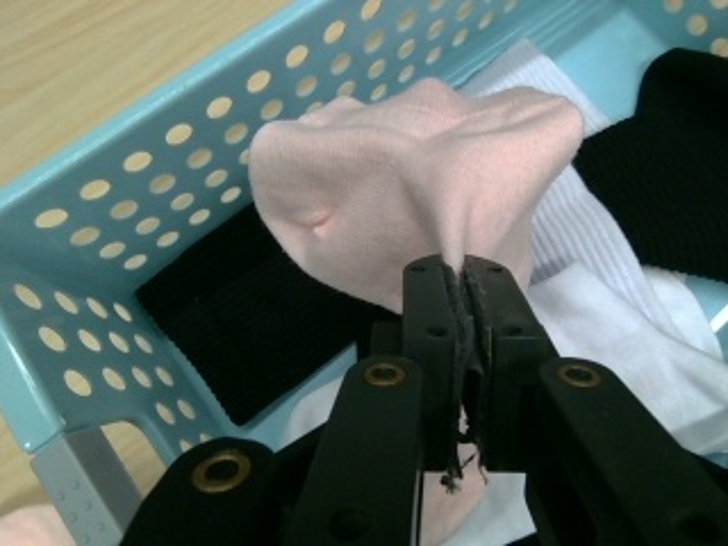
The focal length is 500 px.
Are the camera and the black sock seen at (x=724, y=180) separated by more than 9.7 centimetres? Answer yes or no.
=> Yes.
Find the distance between the light blue perforated basket seen at (x=53, y=240) and the camera. A rough figure will do. Answer in a sentence.
=> The light blue perforated basket seen at (x=53, y=240) has a depth from the camera of 16 centimetres.
The point at (x=651, y=324) is how far from the camera? A rough figure will do. Answer in a sentence.
=> The photo places the point at (x=651, y=324) at a depth of 17 centimetres.
What depth does the camera see the point at (x=617, y=387) at? A rough figure will do. Tell me briefly.
=> The scene depth at the point at (x=617, y=387) is 7 centimetres.
Let me know the depth of the pale pink sock seen at (x=417, y=160). A rough figure will do. Answer in a sentence.
=> Looking through the camera, the pale pink sock seen at (x=417, y=160) is about 13 centimetres away.
How far from the camera would you say the point at (x=699, y=92) is? A rough figure will do. Answer in a sentence.
=> By my estimate, the point at (x=699, y=92) is 20 centimetres from the camera.
Work out whether the point at (x=644, y=133) or the point at (x=695, y=424) is the more distant one. Answer in a sentence.
=> In this photo, of the point at (x=644, y=133) and the point at (x=695, y=424), the more distant one is the point at (x=644, y=133).
does the point at (x=228, y=472) sit further than 3 centimetres away from the lens
Answer yes or no.
=> Yes.
